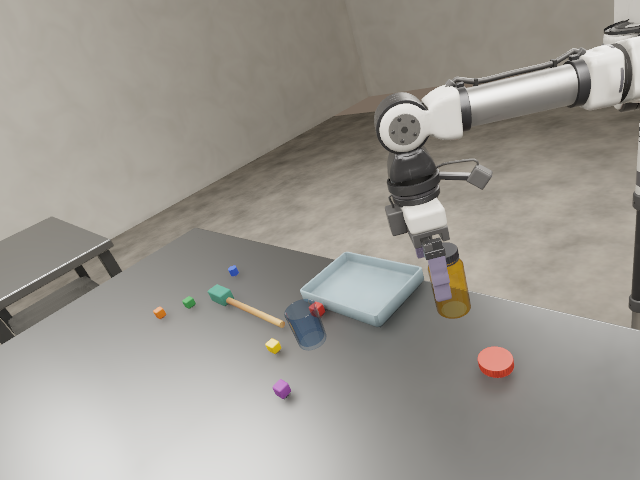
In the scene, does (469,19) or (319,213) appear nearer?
(319,213)

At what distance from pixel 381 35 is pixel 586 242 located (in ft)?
18.69

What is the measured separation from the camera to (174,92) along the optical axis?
17.120 ft

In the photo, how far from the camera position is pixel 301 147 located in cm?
592.6

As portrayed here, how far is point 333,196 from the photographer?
12.915 feet

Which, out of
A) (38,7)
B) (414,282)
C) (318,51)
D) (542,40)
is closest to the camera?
(414,282)

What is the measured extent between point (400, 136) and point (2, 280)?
2506 mm

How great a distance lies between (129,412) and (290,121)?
605.3cm

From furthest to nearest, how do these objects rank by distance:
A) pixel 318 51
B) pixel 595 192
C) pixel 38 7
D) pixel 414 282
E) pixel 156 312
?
pixel 318 51
pixel 38 7
pixel 595 192
pixel 156 312
pixel 414 282

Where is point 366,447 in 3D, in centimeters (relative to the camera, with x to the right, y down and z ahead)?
(7.1, 31.5, 63.6)

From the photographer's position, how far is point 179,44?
518.3 cm

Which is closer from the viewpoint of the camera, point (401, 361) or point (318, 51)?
point (401, 361)

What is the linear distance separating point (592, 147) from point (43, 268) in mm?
3743

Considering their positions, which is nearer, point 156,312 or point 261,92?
point 156,312

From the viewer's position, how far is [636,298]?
122.8 cm

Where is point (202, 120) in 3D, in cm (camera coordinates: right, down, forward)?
(-154.6, -157.3, 551.8)

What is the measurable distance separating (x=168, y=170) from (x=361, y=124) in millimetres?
2722

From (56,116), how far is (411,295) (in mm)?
4791

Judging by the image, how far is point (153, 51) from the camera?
16.351 feet

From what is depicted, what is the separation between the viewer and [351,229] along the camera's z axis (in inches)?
127.13

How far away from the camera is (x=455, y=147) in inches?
160.06

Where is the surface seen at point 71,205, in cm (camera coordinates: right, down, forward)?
(-272.9, -37.9, 460.6)

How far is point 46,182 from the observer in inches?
173.96
